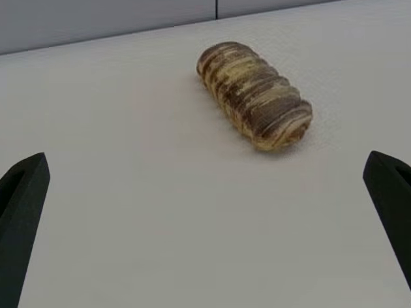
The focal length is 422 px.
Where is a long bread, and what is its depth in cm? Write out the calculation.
Pixel: (254, 95)
Endpoints: (228, 119), (277, 71)
Size in the image = sqrt((277 - 228)^2 + (119 - 71)^2) = 69 px
True size ≈ 6.7 cm
Depth = focal length * true size / size in the image = 422 * 6.7 / 69 = 41.0 cm
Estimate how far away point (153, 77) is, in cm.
49.7
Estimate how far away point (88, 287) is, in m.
0.340
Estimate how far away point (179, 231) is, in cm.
36.6
